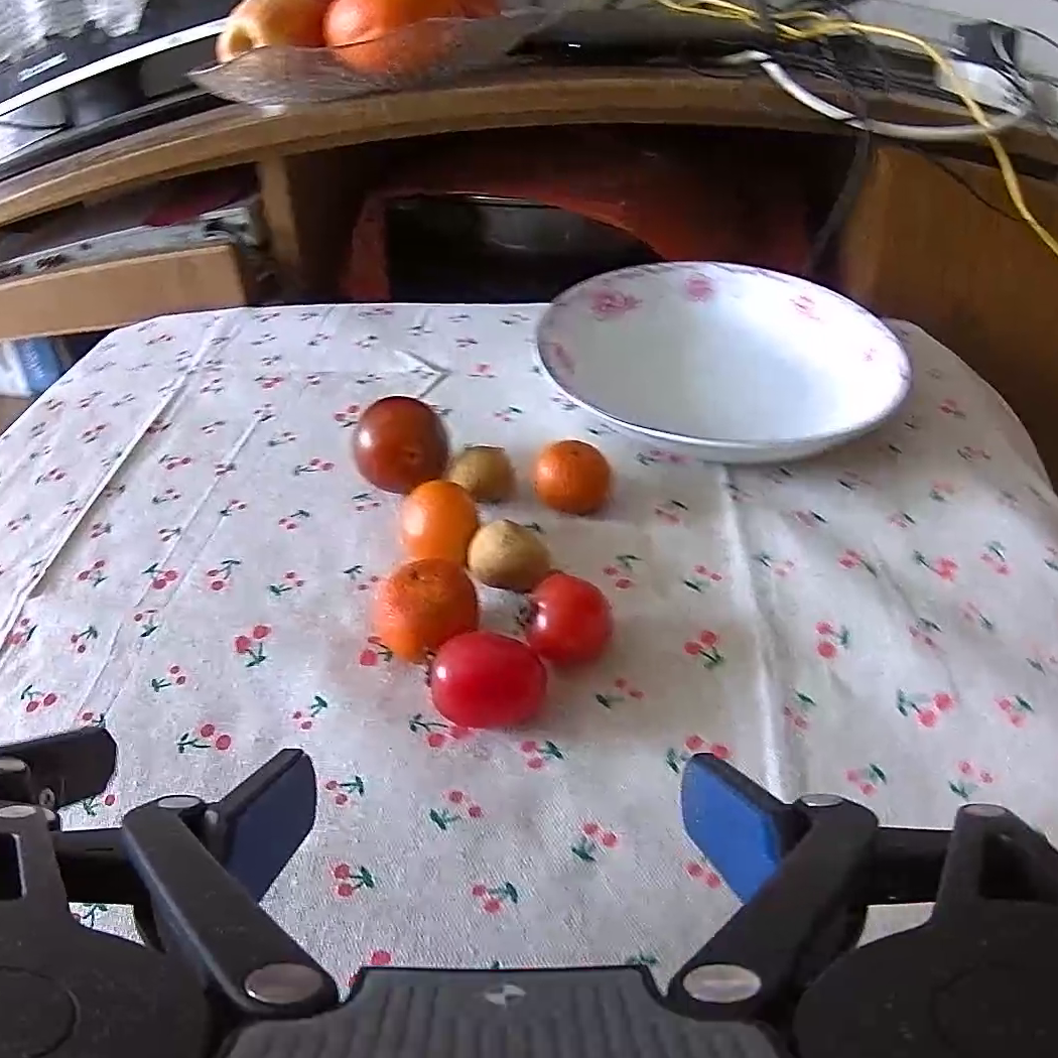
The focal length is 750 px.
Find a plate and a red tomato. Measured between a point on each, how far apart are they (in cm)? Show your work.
Plate: at (708, 362), depth ≈ 36.9 cm
Red tomato: at (485, 680), depth ≈ 21.9 cm
Offset in the image plane ≈ 18.2 cm
Depth offset = 36.9 - 21.9 = 15.0 cm
Total distance = √(offset in the image plane² + depth offset²) = √(18.2² + 15.0²) = 23.6 cm
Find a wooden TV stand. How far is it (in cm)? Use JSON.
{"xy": [927, 212], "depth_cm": 37.7}
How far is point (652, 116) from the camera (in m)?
0.392
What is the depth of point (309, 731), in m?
0.234
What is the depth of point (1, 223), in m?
0.454
